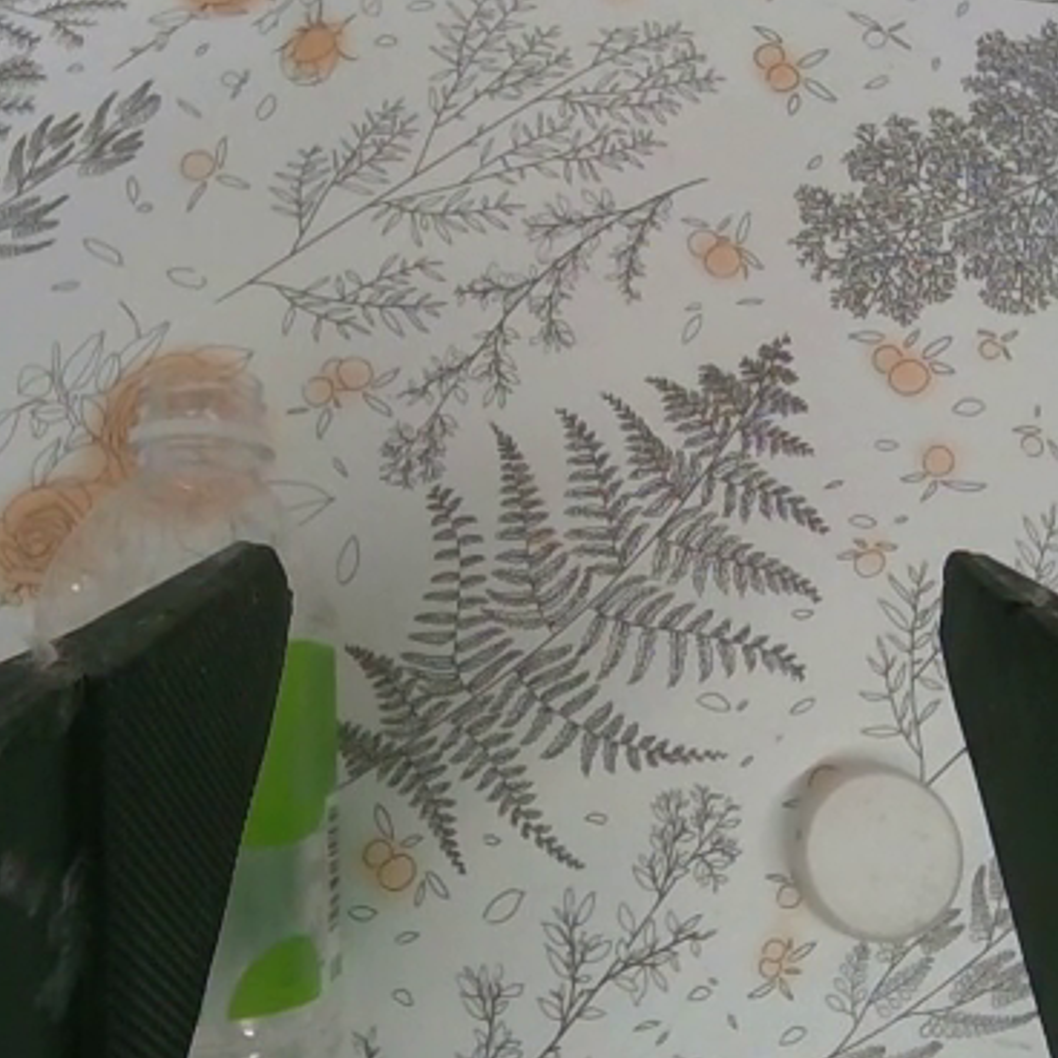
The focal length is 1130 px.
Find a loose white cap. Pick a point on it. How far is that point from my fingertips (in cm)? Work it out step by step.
Where the fingertips would meet: at (608, 570), depth: about 14.9 cm
Loose white cap: at (869, 846), depth: about 26.4 cm
Ahead = object depth - fingertip depth = 26.4 - 14.9 = 11.5 cm
Right of the fingertips: about 6.2 cm
Down from the fingertips: about 8.0 cm
Total distance = sqrt(ahead^2 + right^2 + down^2) = sqrt(11.5^2 + 6.2^2 + 8.0^2) = 15.3 cm
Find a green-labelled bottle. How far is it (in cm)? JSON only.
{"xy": [280, 872], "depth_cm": 22.1}
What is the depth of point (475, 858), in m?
0.271
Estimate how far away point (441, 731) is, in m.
0.278
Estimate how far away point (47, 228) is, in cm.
30.9
